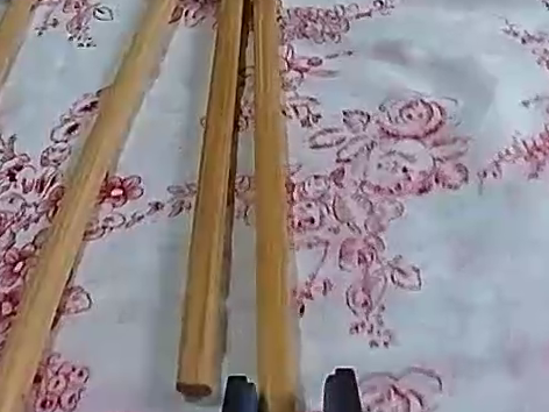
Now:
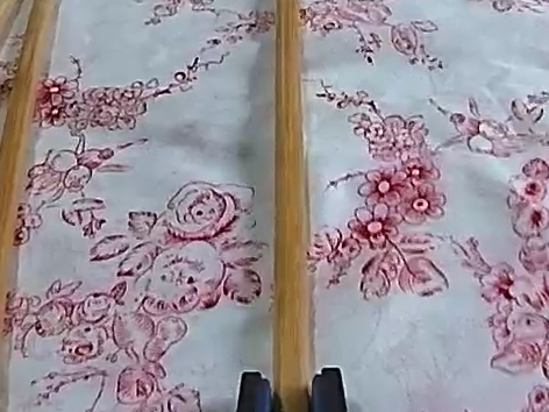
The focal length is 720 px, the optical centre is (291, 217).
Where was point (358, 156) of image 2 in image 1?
[544, 83]
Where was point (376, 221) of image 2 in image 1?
out of view
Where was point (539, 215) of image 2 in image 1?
out of view
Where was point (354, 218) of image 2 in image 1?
[545, 131]
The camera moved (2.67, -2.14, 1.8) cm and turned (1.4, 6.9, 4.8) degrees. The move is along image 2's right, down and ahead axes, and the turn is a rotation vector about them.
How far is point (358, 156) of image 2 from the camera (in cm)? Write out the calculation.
Same point in image 1: (544, 83)
Lens distortion: too large to triangulate
Depth ~ 17.3 cm
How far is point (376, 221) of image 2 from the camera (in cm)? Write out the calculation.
Same point in image 1: out of view, so can't triangulate
Depth ~ 15.9 cm
